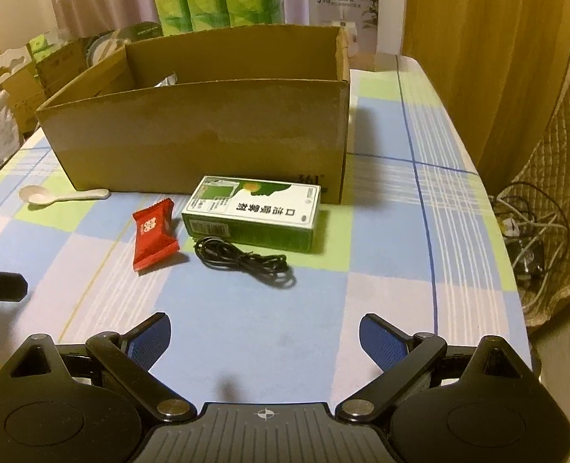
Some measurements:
(1) delta depth the spot at (396,117) vs the spot at (66,140), in millimetres? Roughly is fine.
Solution: 148 millimeters
(2) Does the cardboard box at pixel (199,140) sit beyond the 100 millimeters mark from the camera?
Solution: yes
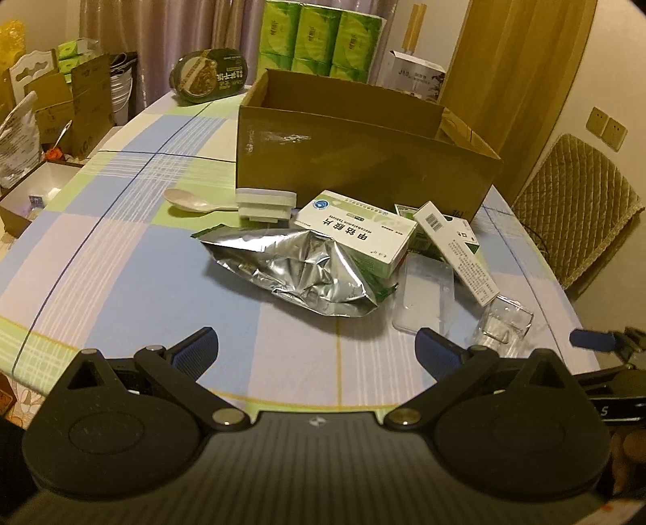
(3) Does the green-and-white medicine box at pixel (357,238) sit beyond the 100 millimeters mark from the camera?
Solution: yes
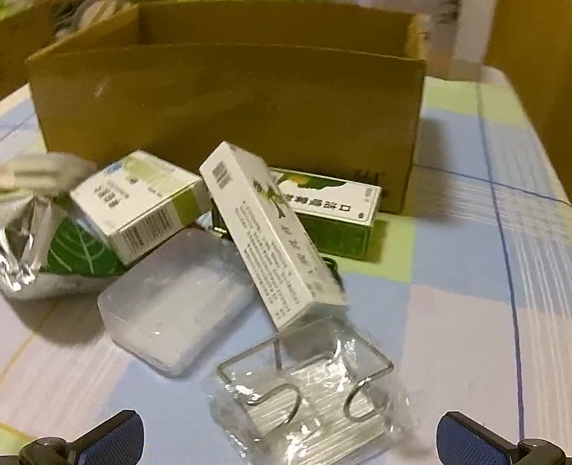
(4) Does the long white carton at pixel (271,235) sit beyond the 300 millimeters mark from the camera?
Solution: no
